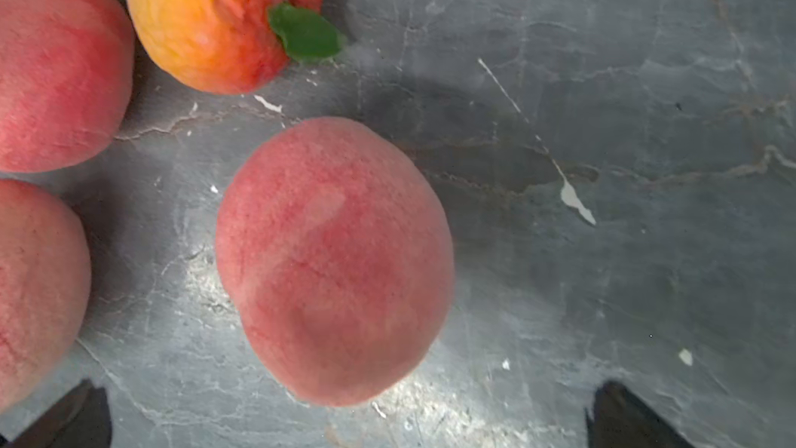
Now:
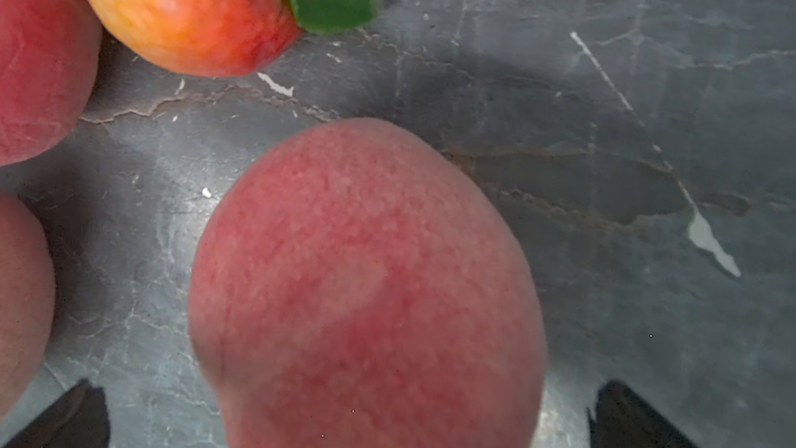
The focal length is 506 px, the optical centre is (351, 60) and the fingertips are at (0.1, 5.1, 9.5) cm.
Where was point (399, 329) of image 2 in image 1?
[353, 229]
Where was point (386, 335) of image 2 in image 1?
[345, 233]
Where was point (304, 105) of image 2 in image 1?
[289, 118]
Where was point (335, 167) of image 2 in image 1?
[313, 140]
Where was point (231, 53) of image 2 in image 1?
[243, 73]
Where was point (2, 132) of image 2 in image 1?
[70, 137]
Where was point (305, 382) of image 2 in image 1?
[296, 265]
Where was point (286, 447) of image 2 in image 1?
[284, 308]
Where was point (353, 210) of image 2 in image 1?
[324, 163]
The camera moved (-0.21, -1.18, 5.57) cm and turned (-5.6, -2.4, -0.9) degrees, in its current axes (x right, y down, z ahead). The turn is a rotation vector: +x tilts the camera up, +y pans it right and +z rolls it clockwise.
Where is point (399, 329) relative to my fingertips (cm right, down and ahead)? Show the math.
Same point in image 1: (353, 229)
Lens distortion: small
Corrected for the turn = (353, 229) rotated by (5.6, 2.4, 0.9) degrees = (372, 176)
Disparity in y = 176 - 329 = -153 px
Pixels from centre = 176 - 60 = 116 px
Depth = (focal length * move down - pixels from centre * move ahead) / disparity = (506 * (-1.18) - 116 * 5.57) / (-153) = (-597.08 - 646.12) / (-153) = -1243.2 / (-153) = 8.1 cm
Right of the camera ≈ 0.8 cm
Down from the camera ≈ 4.0 cm
Offset = (right, down, depth) - fingertips = (0.8, 4.0, 8.1) - (0.1, 5.1, 9.5) = (0.7, -1.1, -1.4) cm
Between the fingers? maybe
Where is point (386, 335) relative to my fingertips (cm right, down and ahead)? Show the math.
Same point in image 1: (345, 233)
Lens distortion: small
Corrected for the turn = (345, 233) rotated by (5.6, 2.4, 0.9) degrees = (364, 179)
Disparity in y = 179 - 335 = -156 px
Pixels from centre = 179 - 60 = 119 px
Depth = (focal length * move down - pixels from centre * move ahead) / disparity = (506 * (-1.18) - 119 * 5.57) / (-156) = (-597.08 - 662.83) / (-156) = -1259.91 / (-156) = 8.1 cm
Right of the camera ≈ 0.6 cm
Down from the camera ≈ 4.1 cm
Offset = (right, down, depth) - fingertips = (0.6, 4.1, 8.1) - (0.1, 5.1, 9.5) = (0.5, -1.0, -1.4) cm
Between the fingers? maybe
